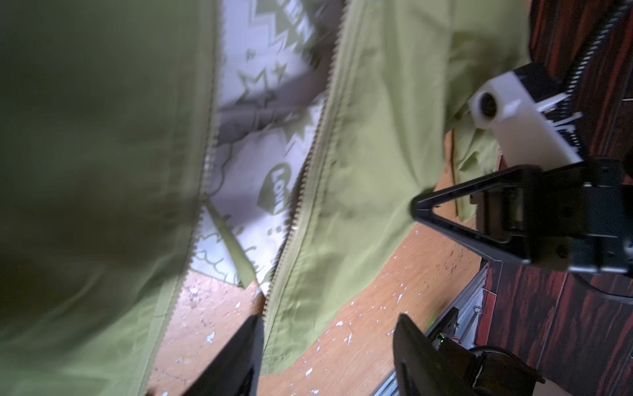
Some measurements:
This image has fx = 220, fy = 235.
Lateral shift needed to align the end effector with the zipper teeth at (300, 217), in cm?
left by 1.5 cm
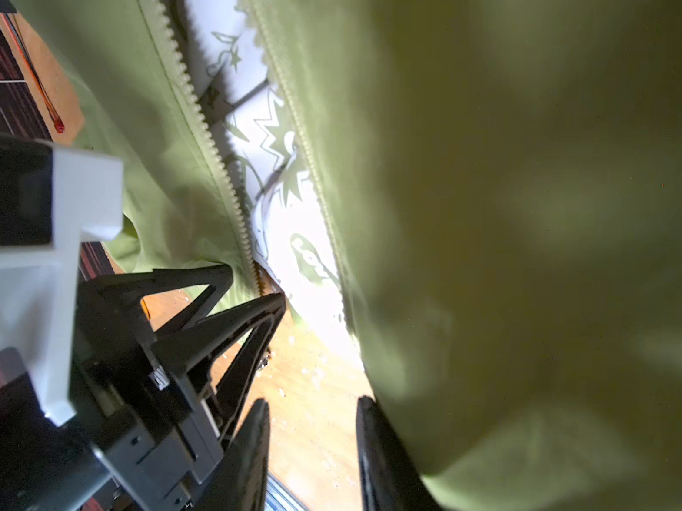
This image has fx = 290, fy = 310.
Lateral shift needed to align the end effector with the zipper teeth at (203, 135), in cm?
left by 4.6 cm
